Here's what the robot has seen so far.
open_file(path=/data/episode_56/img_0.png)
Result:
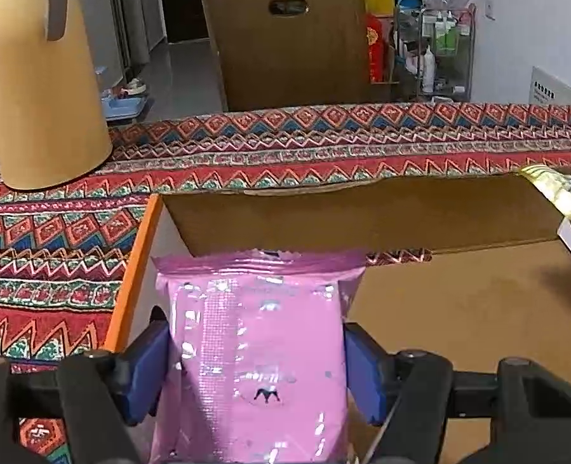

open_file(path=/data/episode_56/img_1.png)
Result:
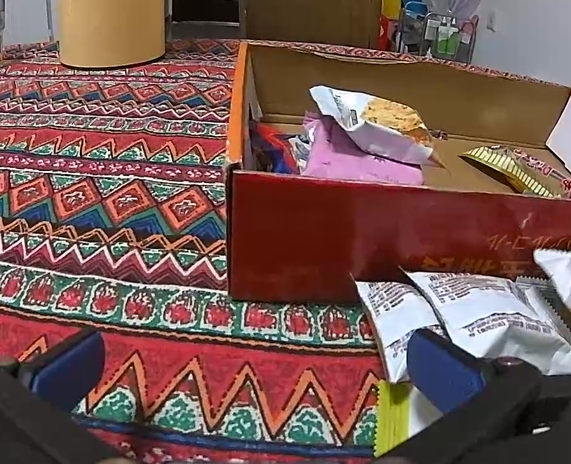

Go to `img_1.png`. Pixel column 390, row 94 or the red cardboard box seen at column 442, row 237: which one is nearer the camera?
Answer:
The red cardboard box seen at column 442, row 237
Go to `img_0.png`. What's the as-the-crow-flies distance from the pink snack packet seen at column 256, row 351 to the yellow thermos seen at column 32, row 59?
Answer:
40.4 centimetres
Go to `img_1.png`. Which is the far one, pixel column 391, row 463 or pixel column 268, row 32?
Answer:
Pixel column 268, row 32
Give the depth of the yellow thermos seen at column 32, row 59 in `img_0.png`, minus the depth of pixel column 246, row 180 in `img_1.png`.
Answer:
21.3 centimetres
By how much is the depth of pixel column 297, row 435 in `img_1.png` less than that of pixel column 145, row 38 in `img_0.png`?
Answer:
365.3 centimetres
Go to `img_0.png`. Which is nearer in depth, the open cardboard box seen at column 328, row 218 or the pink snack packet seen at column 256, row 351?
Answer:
The pink snack packet
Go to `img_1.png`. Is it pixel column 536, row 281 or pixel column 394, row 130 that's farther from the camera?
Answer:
Pixel column 394, row 130
